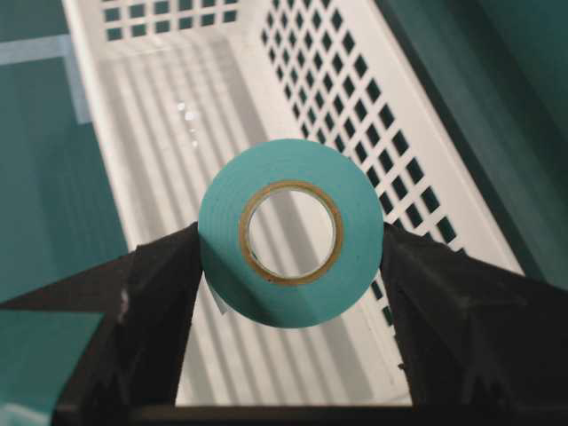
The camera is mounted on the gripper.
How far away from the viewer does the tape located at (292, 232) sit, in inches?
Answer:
About 13.9 in from the camera.
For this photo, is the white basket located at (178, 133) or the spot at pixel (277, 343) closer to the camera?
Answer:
The nearer one is the spot at pixel (277, 343).
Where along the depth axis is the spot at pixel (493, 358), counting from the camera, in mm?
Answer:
Looks like 83 mm.
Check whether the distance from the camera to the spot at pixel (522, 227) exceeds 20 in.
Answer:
no
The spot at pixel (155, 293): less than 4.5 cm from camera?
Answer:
no
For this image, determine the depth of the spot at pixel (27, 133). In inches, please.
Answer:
It's roughly 14.1 in from the lens.
